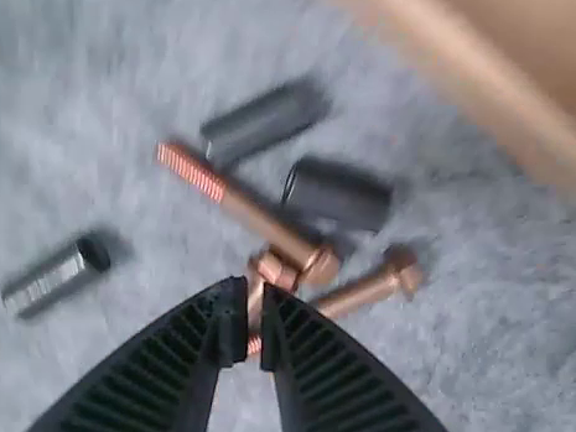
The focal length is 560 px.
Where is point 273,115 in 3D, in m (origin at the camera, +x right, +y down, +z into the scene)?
(-0.005, -0.032, 0.175)

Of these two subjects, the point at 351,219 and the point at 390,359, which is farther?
the point at 390,359

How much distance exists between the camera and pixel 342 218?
187 millimetres

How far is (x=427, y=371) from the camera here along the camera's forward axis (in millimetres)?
223

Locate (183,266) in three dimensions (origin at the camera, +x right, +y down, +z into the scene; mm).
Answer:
(-38, 19, 206)

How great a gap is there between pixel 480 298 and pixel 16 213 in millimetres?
173

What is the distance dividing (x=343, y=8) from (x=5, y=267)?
0.150m

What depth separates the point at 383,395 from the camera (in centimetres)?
9.5

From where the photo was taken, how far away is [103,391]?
93 millimetres

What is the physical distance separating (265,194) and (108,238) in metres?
0.059

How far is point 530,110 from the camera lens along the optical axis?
0.124m

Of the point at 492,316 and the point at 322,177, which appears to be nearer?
the point at 322,177

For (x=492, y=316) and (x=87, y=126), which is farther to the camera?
(x=492, y=316)

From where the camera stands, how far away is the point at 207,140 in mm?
177

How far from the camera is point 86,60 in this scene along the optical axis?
18.3 cm

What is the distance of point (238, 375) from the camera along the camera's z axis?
22.1cm

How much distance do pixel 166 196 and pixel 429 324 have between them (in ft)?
0.364
